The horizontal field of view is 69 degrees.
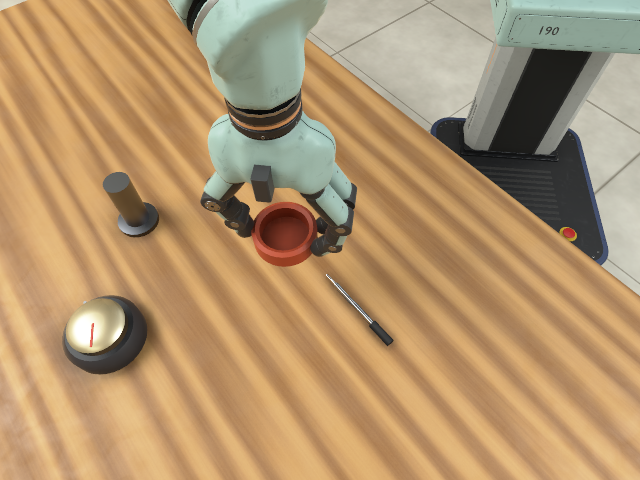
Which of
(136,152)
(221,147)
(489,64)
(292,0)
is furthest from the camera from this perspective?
(489,64)

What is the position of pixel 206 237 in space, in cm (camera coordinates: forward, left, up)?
(70.1, 17.0, 0.4)

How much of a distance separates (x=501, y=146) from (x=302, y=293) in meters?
1.060

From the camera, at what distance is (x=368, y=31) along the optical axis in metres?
2.237

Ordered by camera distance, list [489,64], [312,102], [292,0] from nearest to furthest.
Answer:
[292,0] < [312,102] < [489,64]

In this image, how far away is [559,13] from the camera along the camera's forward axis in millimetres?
775

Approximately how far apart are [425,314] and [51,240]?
1.828 ft

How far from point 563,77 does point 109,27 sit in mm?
1100

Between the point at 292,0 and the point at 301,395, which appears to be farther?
the point at 301,395

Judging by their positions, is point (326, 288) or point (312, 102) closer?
point (326, 288)

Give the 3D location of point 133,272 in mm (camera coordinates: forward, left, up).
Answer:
(671, 267, -47)

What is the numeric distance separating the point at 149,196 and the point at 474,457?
0.587m

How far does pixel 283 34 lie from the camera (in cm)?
29.3

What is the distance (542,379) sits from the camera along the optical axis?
590mm

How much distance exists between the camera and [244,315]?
0.636 meters

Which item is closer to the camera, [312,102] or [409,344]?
[409,344]

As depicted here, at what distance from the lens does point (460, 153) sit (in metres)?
1.492

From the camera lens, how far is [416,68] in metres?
2.098

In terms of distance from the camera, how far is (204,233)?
705 millimetres

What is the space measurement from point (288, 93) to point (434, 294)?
40.8cm

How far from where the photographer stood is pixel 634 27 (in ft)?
2.565

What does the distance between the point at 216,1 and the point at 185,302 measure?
462 millimetres

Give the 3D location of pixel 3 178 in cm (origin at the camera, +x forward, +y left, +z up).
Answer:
(76.1, 51.4, 10.0)
